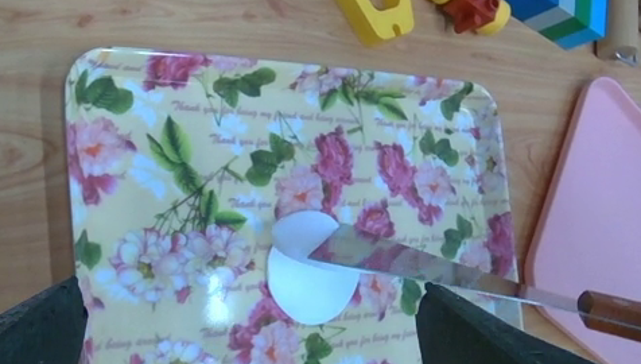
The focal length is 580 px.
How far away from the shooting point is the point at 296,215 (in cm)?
33.1

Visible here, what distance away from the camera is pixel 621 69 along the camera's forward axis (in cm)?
56.3

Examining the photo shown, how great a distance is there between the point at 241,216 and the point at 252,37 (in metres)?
0.106

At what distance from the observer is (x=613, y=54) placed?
0.532 metres

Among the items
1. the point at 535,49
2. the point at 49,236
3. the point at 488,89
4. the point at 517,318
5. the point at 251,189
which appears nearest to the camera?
the point at 49,236

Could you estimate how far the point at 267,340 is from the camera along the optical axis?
30.9 cm

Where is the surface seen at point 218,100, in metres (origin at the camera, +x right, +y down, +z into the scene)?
(-0.056, -0.044, 0.317)

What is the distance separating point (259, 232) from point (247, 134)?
0.055m

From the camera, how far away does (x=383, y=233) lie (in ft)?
1.203

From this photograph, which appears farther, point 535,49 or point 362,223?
point 535,49

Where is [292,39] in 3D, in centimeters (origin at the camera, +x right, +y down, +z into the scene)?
(-1.8, -8.5, 35.7)

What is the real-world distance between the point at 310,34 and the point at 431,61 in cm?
10.2

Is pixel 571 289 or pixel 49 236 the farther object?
pixel 571 289

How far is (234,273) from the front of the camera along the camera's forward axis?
30.5 cm

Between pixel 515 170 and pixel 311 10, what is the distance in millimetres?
201

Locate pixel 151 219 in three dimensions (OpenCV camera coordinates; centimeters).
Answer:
(-8.5, 1.9, 28.4)

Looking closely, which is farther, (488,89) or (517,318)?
(488,89)

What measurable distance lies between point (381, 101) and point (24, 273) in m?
0.239

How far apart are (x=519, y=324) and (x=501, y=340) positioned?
333 millimetres

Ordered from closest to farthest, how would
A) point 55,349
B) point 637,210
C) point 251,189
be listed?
point 55,349 < point 251,189 < point 637,210

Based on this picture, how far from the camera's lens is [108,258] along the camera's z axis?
0.269 meters

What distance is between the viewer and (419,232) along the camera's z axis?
38.6 centimetres

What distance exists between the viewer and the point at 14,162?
25.4cm
